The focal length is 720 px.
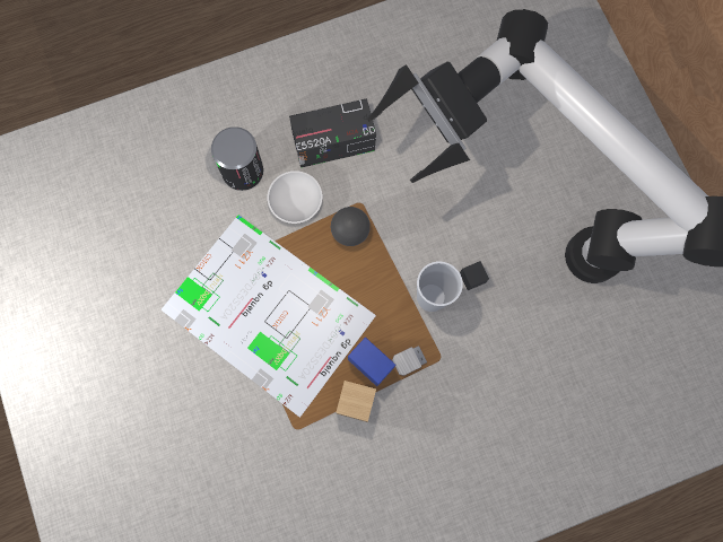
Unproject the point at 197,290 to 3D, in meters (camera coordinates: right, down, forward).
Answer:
(-0.280, 0.034, 1.214)

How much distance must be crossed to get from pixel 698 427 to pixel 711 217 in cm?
38.9

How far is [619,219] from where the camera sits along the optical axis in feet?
3.638

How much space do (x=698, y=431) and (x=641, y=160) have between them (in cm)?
47.0

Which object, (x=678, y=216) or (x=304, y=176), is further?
(x=304, y=176)

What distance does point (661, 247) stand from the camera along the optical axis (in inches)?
41.35

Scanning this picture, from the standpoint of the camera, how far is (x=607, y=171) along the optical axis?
1.278 metres

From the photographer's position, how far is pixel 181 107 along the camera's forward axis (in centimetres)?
129.0

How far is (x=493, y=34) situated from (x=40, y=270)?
0.913m

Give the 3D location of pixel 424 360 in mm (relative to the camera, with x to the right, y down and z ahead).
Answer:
(103, 148, 1188)

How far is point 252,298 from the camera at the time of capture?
1.213 metres

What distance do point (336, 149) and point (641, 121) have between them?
551 millimetres

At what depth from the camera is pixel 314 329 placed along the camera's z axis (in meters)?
1.203

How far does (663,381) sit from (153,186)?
3.035 ft

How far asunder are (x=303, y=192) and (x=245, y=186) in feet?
0.329

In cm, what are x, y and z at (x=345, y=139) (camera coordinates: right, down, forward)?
(-2.8, -22.0, 120.2)

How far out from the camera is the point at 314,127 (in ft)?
3.956

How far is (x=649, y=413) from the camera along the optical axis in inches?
46.63

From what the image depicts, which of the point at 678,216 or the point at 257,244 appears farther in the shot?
the point at 257,244

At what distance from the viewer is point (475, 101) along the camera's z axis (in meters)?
1.045
